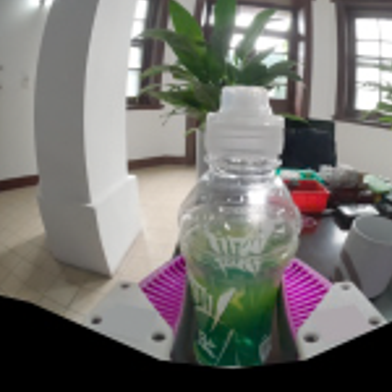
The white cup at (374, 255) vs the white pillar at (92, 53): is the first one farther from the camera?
no
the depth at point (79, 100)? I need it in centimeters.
approximately 91.5 centimeters
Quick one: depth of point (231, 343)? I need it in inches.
approximately 4.1 inches
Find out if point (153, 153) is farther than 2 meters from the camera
yes
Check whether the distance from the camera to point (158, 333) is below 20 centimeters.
yes
